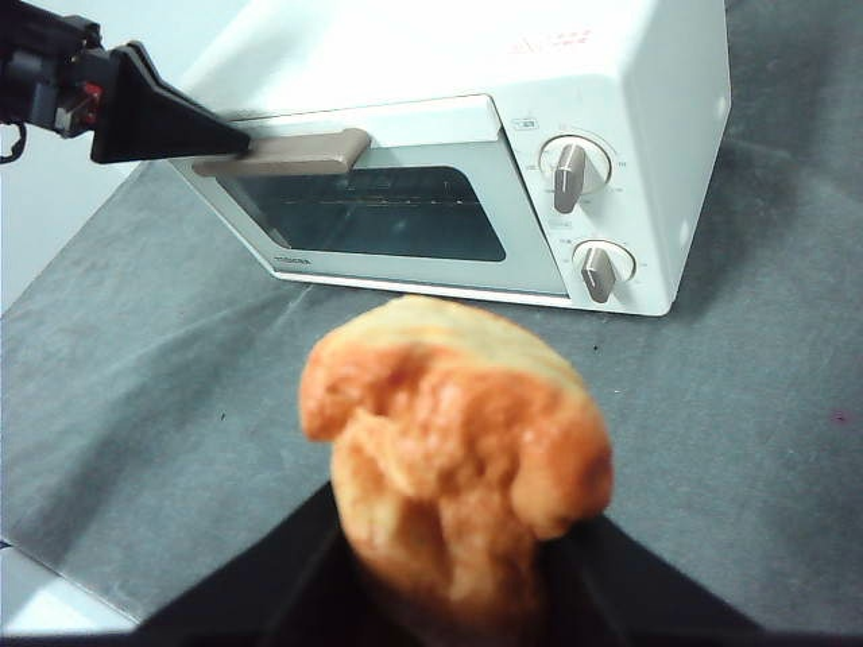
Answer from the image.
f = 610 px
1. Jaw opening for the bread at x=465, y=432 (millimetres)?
Probably around 39 millimeters.
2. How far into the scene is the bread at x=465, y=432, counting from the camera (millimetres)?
About 78 millimeters from the camera.
